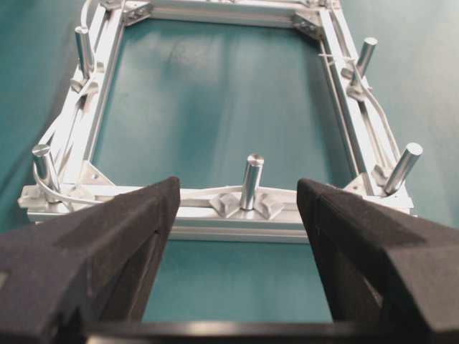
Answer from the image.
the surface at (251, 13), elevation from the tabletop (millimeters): 16
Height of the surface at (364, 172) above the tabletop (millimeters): 26
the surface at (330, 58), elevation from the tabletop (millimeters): 17
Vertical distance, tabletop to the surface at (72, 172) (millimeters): 24
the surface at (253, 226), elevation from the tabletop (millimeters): 22
